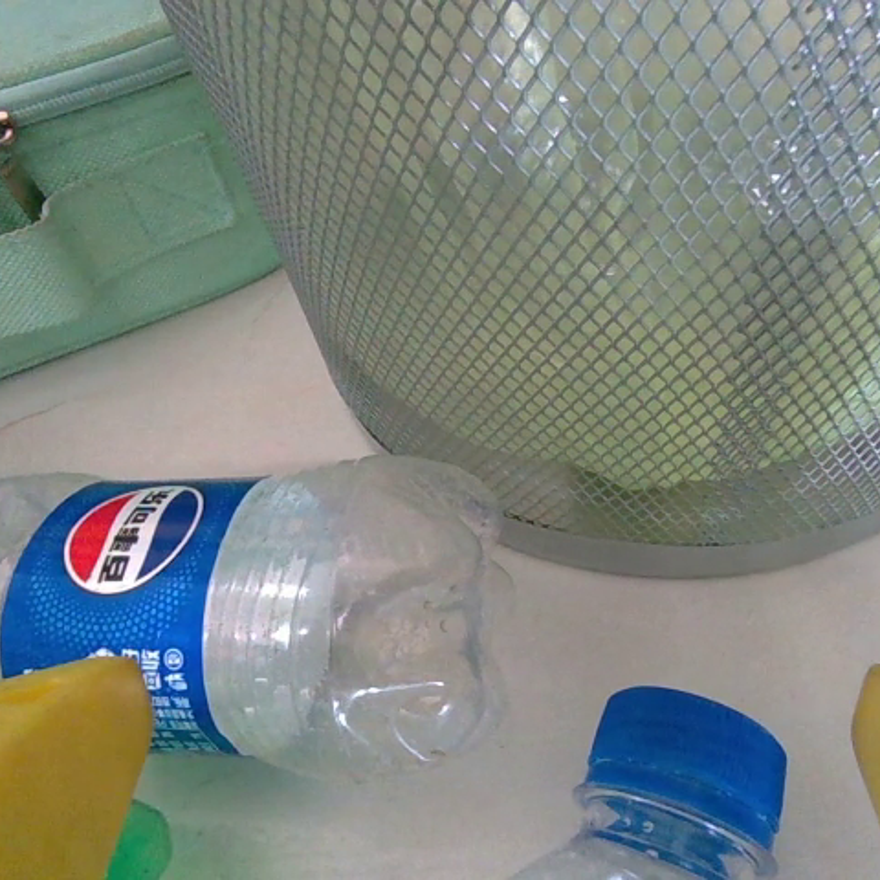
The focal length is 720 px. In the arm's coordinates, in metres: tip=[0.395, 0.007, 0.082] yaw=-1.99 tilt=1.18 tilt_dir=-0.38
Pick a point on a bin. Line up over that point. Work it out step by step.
Bin: pixel (681, 239)
Going straight down, the gripper lands at: (533, 823)
Gap right in the picture ≈ 0.029 m
Gap up in the picture ≈ 0.053 m
Picture right, in the arm's axes = (cos(yaw), sin(yaw)) = (cos(-1.99), sin(-1.99)) = (-0.407, -0.913)
Picture up, in the arm's axes = (-sin(yaw), cos(yaw)) = (0.913, -0.407)
Move = gap right × picture right + gap up × picture up = 0.029 × (-0.407, -0.913) + 0.053 × (0.913, -0.407) = (0.037, -0.048) m
Goal = tip + move = (0.395, 0.007) + (0.037, -0.048) = (0.432, -0.041) m
Length of the move = √(0.037² + (-0.048)²) = 0.061 m
Lined up to begin with (within 0.02 m)? 0.061 ≥ 0.02, so no
